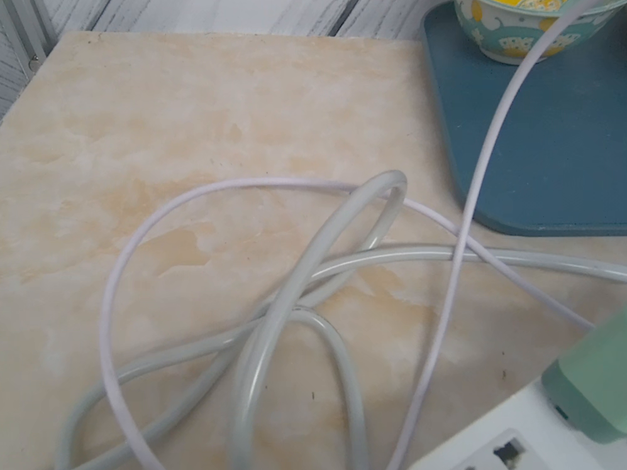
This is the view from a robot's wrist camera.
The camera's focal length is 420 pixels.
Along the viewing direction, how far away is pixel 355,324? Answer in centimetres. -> Close to 20.3 centimetres.
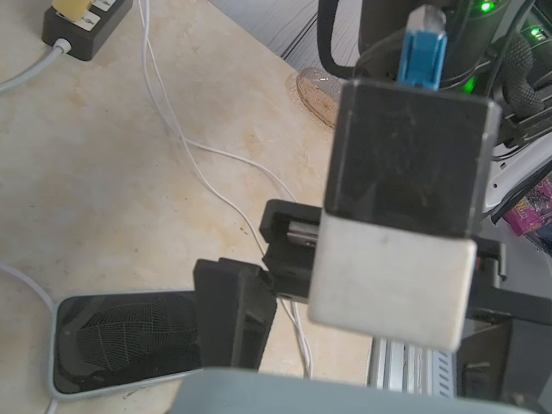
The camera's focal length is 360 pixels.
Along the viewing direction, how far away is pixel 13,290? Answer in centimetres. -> Close to 31.6 centimetres.
